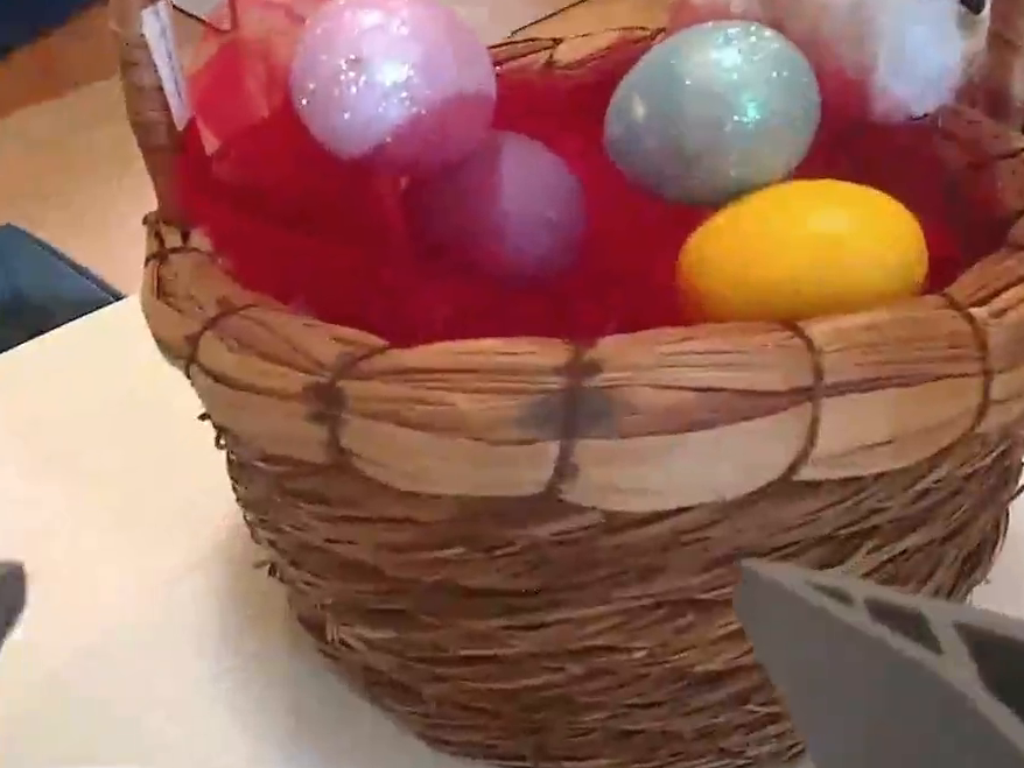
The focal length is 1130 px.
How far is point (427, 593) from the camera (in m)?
0.237
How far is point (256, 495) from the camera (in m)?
0.263
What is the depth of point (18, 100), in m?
3.282
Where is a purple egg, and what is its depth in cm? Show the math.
Pixel: (502, 211)
Opposite edges: (462, 165), (575, 260)
Span in pixels = sqrt((575 - 462)^2 + (260 - 165)^2) = 148 px
Actual span ≈ 3.5 cm
Depth = focal length * actual span / span in pixels = 1130 * 3.5 / 148 = 26.7 cm
